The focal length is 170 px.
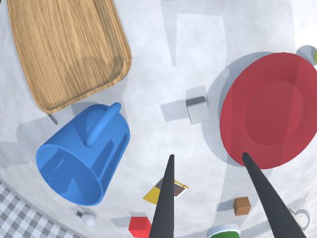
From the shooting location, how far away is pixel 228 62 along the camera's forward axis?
0.644 ft

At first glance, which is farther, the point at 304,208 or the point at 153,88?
the point at 304,208

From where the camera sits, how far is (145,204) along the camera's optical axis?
0.328 m

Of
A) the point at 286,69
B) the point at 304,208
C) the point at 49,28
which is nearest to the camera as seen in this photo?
the point at 286,69

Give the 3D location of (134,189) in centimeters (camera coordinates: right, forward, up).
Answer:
(-4.9, 31.1, -13.8)

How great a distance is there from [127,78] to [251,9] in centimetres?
19.0

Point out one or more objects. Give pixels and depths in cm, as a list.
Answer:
- mug [94, 157]: 15.8 cm
- cube [197, 110]: 20.2 cm
- card [156, 188]: 30.1 cm
- plate [272, 110]: 21.0 cm

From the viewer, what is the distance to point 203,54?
19.8 cm

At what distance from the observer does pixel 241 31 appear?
177 mm

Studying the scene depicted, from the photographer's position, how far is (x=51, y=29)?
0.200m

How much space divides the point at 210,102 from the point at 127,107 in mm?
116

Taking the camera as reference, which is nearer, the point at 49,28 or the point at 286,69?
the point at 286,69

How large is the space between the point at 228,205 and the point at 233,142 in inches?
6.92

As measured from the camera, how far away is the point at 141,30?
19.5 cm

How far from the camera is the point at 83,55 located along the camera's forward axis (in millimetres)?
213

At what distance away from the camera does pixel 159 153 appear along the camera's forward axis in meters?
0.267

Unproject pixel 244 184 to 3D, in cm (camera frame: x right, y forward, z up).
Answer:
(16.3, 27.8, -12.8)

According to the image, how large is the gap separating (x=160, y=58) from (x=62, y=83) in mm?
157
